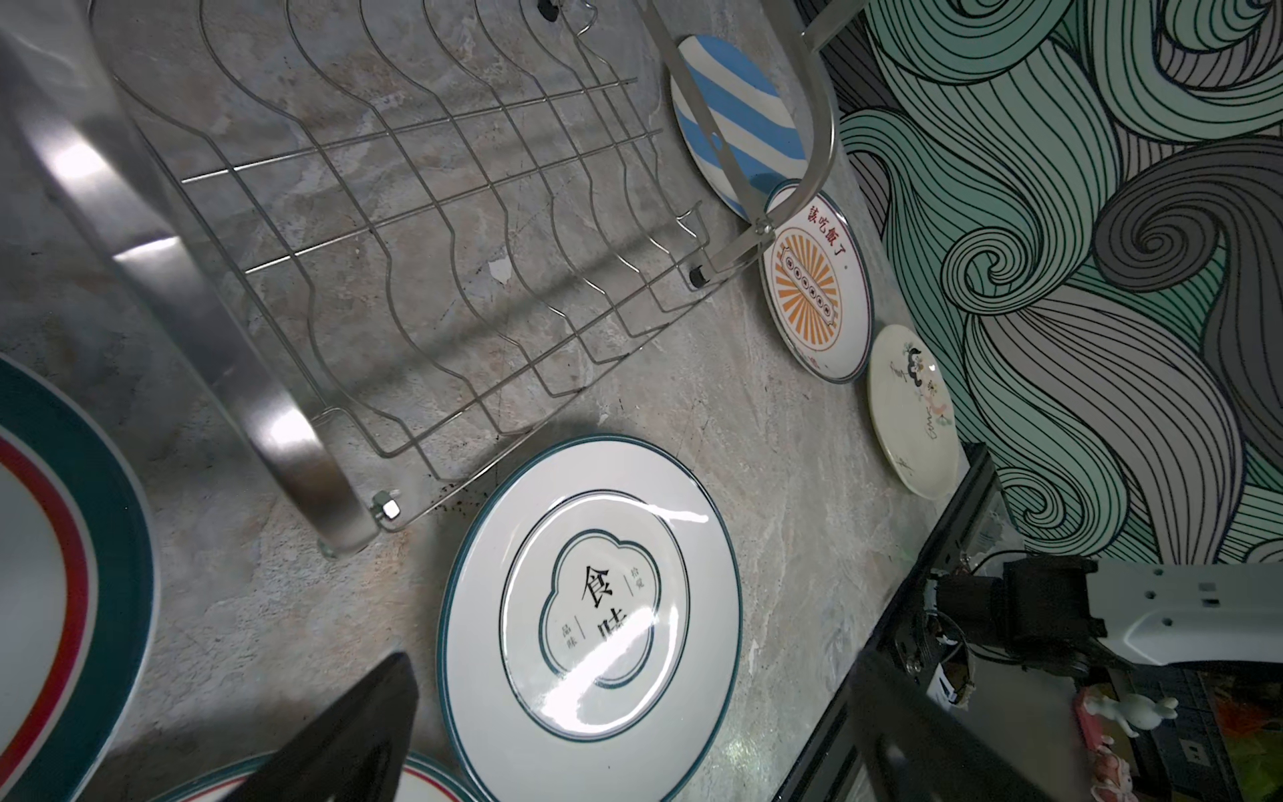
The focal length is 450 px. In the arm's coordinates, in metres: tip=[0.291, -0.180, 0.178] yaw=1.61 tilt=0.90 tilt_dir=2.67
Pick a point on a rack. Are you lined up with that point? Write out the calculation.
Rack: at (398, 165)
Spot straight below the gripper: (459, 605)
Error right in the image ~ -0.055 m
Error up in the image ~ 0.227 m
Image right, in the arm's axes = (cos(yaw), sin(yaw)) = (cos(1.61), sin(1.61)) = (-0.039, 0.999)
Image up, in the arm's axes = (-sin(yaw), cos(yaw)) = (-0.999, -0.039)
Move = error right * image right + error up * image up = -0.055 * (-0.039, 0.999) + 0.227 * (-0.999, -0.039) = (-0.225, -0.064) m
Target = tip + move = (0.291, -0.180) + (-0.225, -0.064) = (0.066, -0.244) m
Length of the move = sqrt((-0.225)**2 + (-0.064)**2) = 0.234 m
Lined up (within 0.02 m)? 0.234 >= 0.02, so no
